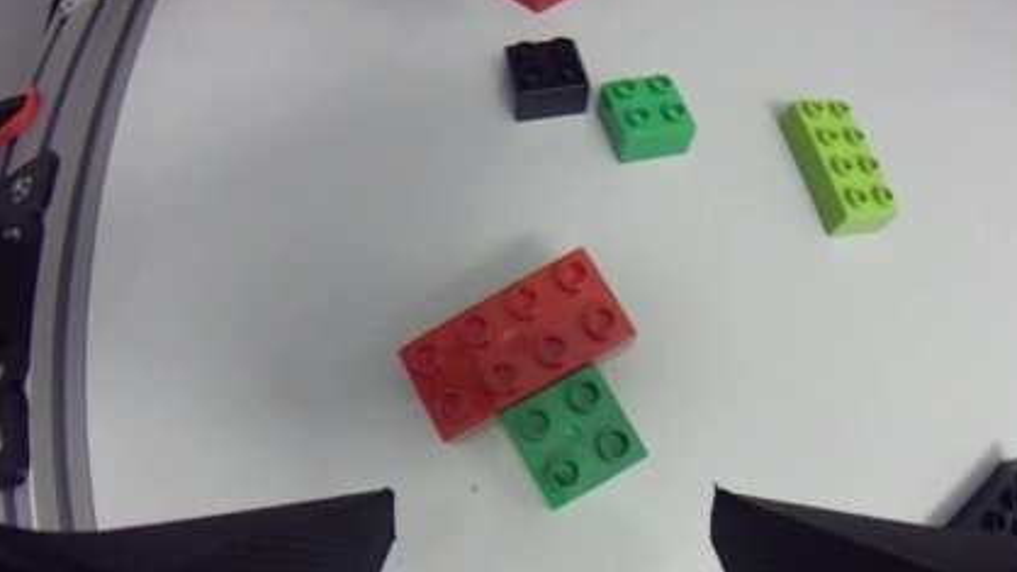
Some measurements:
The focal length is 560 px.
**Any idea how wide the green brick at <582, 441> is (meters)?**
0.032

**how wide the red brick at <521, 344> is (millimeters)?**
30

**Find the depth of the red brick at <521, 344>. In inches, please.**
6.2

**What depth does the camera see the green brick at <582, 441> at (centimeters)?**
15.5

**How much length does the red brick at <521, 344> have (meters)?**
0.062

